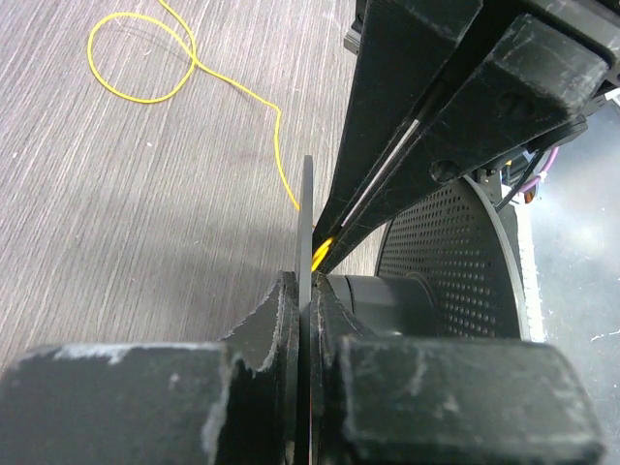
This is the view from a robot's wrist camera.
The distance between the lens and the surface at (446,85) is 10 cm.
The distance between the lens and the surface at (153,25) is 35 cm.
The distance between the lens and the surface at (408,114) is 10 cm.
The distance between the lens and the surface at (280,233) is 33 cm.
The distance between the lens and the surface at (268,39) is 40 cm.
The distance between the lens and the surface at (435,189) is 12 cm.
